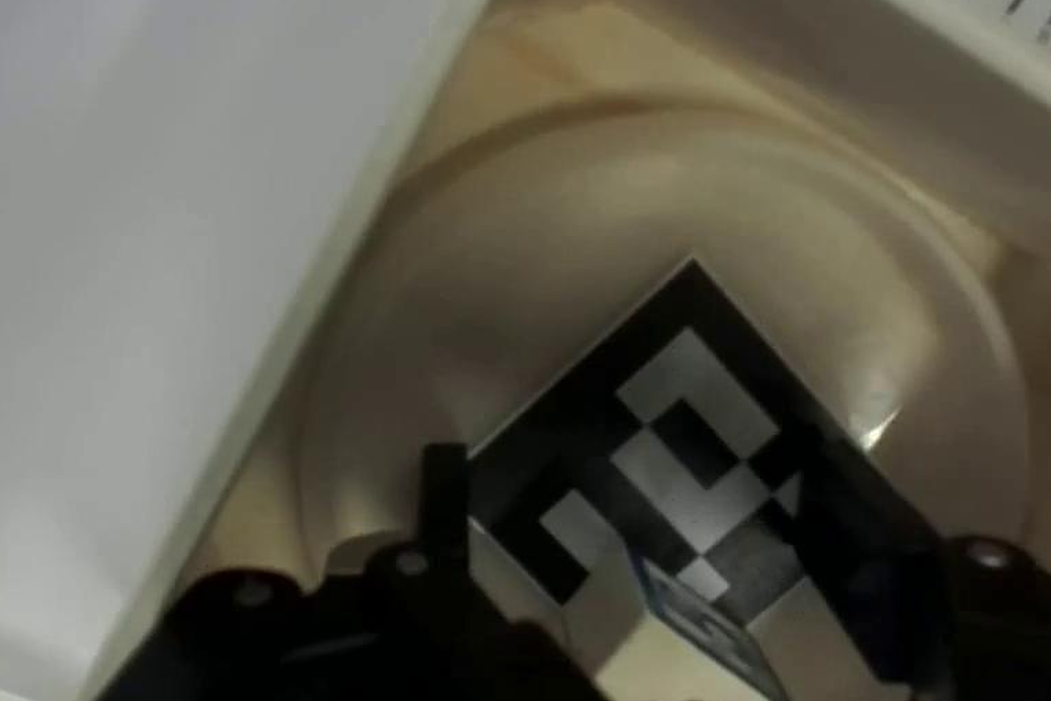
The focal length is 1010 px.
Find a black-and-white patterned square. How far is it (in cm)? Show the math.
Location: (650, 456)
Opposite edges: (549, 594), (792, 375)
Span in pixels = √((792 − 549)² + (594 − 375)²) = 327 px
Real span ≈ 5.3 cm
Depth = focal length × real span / span in pixels = 1010 × 5.3 / 327 = 16.4 cm
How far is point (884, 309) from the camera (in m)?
0.16
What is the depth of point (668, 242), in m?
0.16
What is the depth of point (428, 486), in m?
0.15
